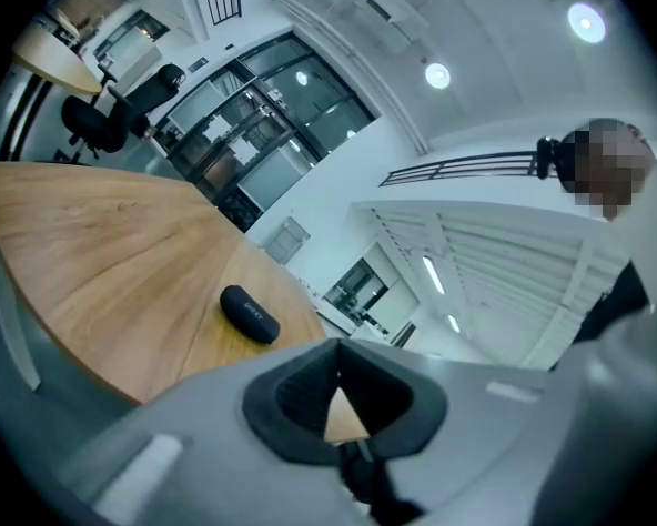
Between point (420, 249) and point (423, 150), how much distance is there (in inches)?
95.58

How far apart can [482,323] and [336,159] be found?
460.8cm

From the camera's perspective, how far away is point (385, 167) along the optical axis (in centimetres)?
333.1

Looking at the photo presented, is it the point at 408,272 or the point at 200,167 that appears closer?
the point at 200,167

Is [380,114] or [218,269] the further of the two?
[380,114]

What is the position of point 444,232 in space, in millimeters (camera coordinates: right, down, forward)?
(1636, -425, 2060)

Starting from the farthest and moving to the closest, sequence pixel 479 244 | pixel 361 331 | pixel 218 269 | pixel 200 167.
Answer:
1. pixel 361 331
2. pixel 200 167
3. pixel 479 244
4. pixel 218 269

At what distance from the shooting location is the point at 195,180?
8.797 ft

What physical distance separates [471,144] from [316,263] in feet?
12.703

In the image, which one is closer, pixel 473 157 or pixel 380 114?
pixel 473 157

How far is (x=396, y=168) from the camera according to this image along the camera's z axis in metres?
3.390

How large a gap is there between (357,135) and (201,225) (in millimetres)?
3722

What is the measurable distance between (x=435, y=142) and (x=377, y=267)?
3.371 meters

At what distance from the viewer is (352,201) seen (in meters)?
3.397

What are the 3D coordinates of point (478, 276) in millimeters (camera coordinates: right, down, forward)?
(2300, 232, 2046)

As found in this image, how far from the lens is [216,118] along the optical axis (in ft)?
7.837

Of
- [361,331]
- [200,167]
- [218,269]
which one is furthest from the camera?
[361,331]

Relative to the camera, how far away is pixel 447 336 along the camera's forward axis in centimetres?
409.6

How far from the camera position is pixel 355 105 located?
303.9 cm

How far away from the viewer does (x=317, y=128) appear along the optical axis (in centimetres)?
303.7

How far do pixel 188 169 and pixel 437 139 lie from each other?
530.7 cm

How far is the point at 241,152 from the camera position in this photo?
9.167ft

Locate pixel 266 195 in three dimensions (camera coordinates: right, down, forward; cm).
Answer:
(-129.1, -139.5, 324.8)
